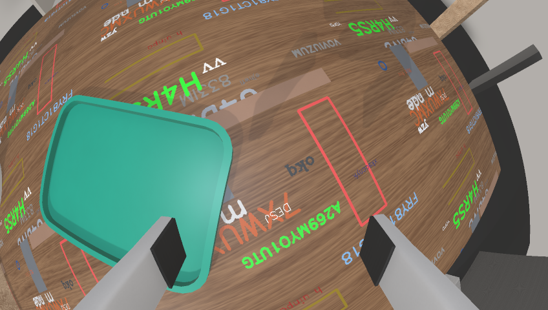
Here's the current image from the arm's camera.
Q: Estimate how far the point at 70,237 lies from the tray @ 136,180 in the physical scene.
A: around 3.9 inches
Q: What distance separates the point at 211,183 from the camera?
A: around 6.0 inches
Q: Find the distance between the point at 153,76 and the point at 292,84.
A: around 5.4 inches
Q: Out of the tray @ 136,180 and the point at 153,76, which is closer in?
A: the tray @ 136,180
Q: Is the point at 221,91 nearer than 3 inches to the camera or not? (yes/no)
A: no
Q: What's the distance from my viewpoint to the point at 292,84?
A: around 7.2 inches
